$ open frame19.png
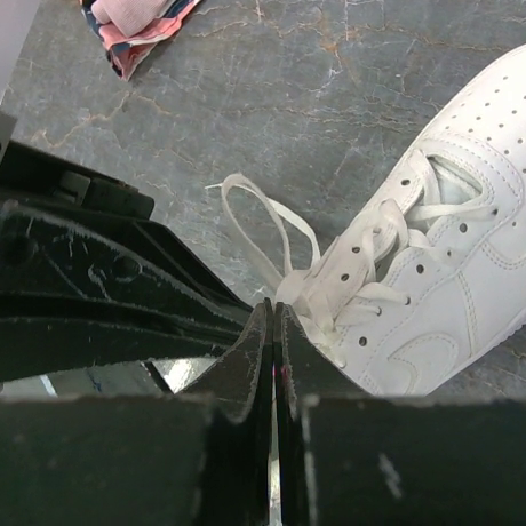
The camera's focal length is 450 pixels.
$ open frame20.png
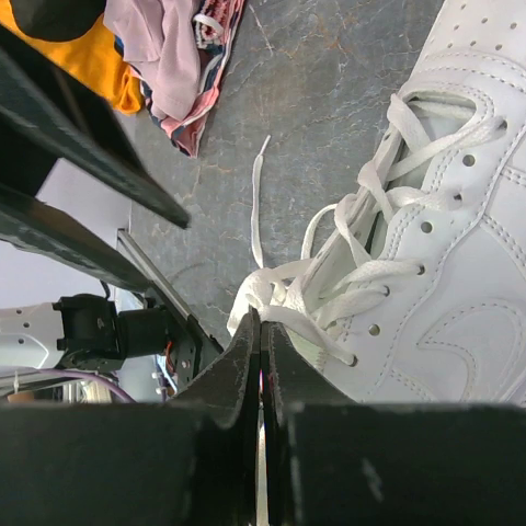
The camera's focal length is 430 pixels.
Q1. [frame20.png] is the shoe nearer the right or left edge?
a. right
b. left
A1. a

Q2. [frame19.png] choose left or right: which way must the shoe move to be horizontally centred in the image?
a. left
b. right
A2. a

